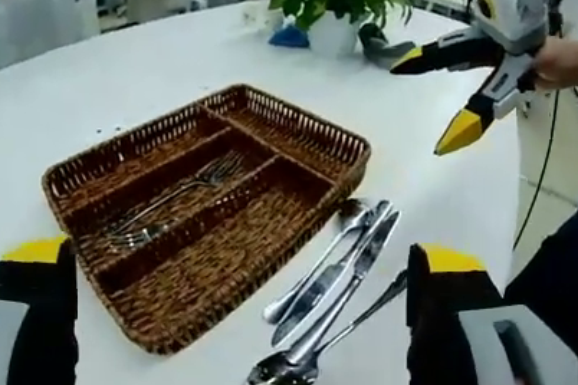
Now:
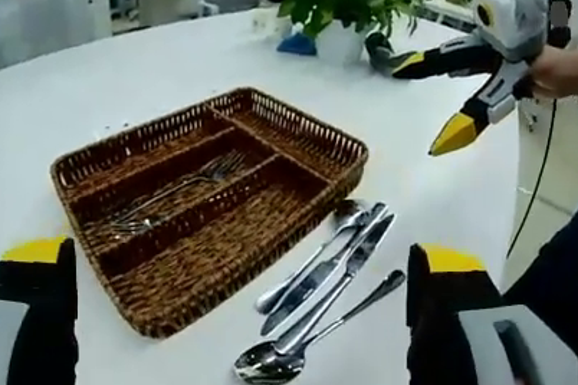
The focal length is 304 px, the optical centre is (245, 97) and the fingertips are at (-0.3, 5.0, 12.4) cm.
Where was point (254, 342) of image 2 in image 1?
[265, 354]
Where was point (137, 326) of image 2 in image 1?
[142, 345]
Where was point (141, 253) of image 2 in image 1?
[142, 267]
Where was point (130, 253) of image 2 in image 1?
[130, 268]
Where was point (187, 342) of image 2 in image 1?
[195, 358]
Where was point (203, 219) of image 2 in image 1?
[204, 226]
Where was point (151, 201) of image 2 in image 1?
[148, 210]
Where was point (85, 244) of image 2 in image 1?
[82, 261]
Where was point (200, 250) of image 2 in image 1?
[203, 260]
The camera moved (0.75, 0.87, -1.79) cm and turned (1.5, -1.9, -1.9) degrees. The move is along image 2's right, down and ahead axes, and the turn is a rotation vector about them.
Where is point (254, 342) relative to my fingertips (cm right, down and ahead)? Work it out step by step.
In image 1: (265, 354)
Lens distortion: too large to triangulate
Depth ≈ 19.5 cm
Right of the camera ≈ 0.7 cm
Down from the camera ≈ 20.7 cm
From the fingertips = (right, down, depth) - fingertips = (0.7, 20.7, 19.5) - (-0.3, 5.0, 12.4) = (1.0, 15.7, 7.1) cm
Between the fingers? no
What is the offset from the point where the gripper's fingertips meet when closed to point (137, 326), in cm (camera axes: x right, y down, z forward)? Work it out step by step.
In image 1: (142, 345)
Lens distortion: too large to triangulate
Depth ≈ 17.7 cm
Right of the camera ≈ -8.5 cm
Down from the camera ≈ 18.0 cm
From the fingertips = (right, down, depth) - fingertips = (-8.5, 18.0, 17.7) - (-0.3, 5.0, 12.4) = (-8.2, 13.0, 5.3) cm
Between the fingers? no
